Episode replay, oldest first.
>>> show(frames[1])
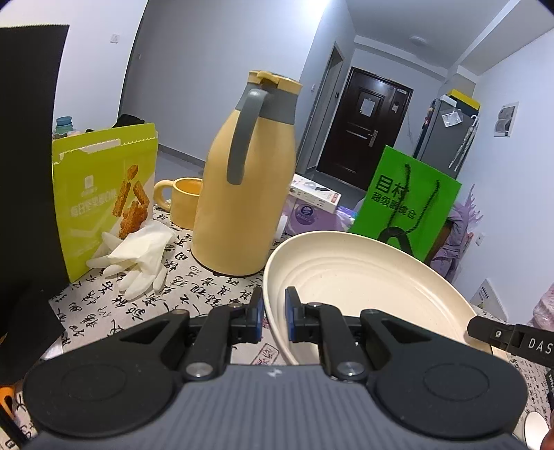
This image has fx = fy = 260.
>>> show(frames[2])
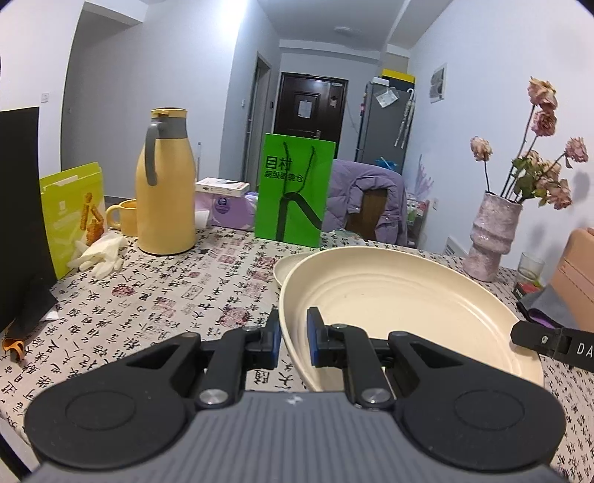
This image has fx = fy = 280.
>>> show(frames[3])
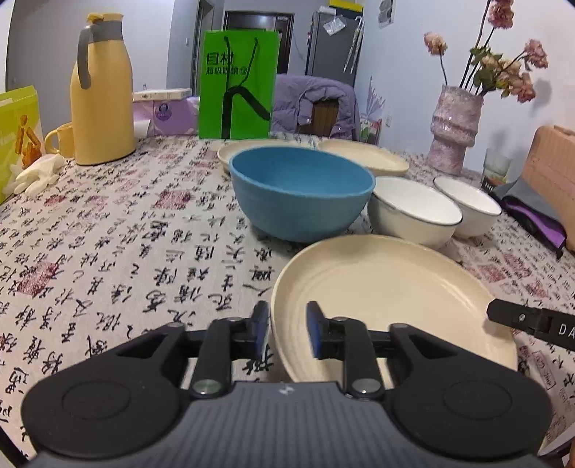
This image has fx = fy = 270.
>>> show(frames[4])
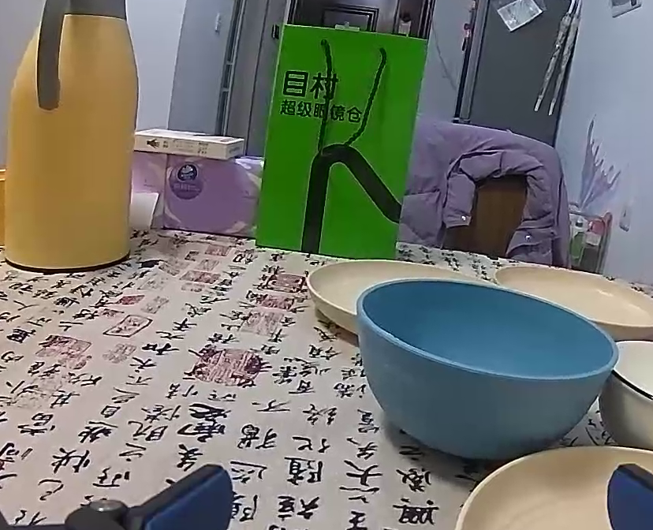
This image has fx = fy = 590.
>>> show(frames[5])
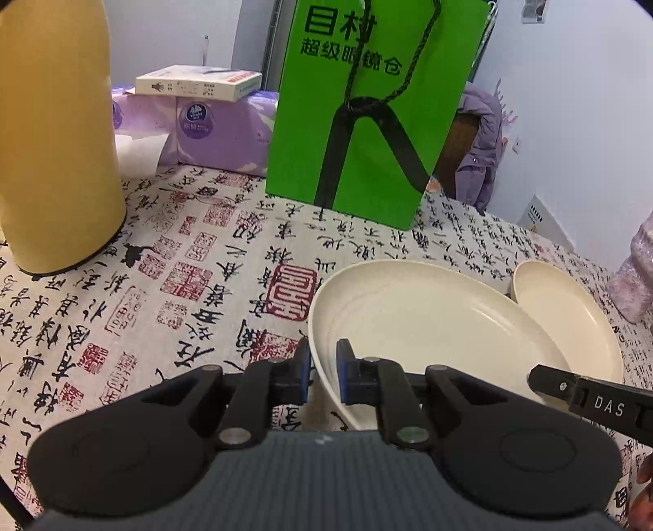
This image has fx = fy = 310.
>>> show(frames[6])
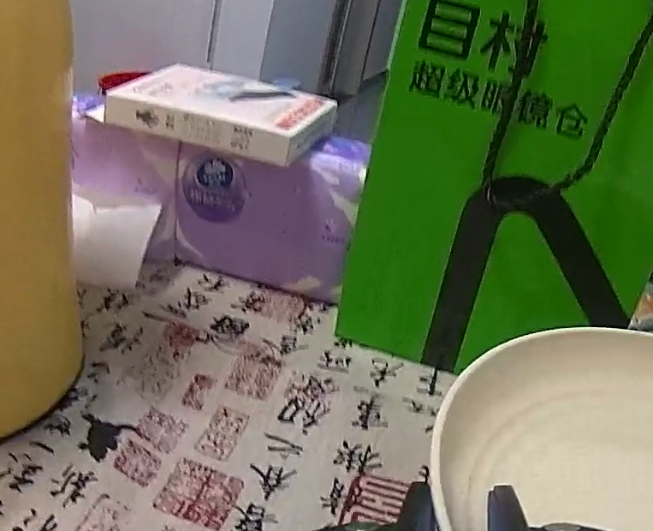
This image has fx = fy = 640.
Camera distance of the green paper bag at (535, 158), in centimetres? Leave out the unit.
33.2
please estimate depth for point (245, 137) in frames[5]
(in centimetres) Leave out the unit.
32.7
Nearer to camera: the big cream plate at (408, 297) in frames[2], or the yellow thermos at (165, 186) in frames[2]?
big cream plate
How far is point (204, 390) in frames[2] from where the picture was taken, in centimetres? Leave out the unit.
6.1
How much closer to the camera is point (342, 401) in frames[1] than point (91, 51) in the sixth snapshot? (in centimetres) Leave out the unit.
278.1
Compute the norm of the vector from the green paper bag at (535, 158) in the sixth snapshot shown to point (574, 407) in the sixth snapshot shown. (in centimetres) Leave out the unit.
16.5
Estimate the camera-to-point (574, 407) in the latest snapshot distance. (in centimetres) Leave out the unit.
21.1
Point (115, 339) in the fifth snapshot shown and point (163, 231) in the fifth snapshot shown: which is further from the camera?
point (163, 231) in the fifth snapshot shown
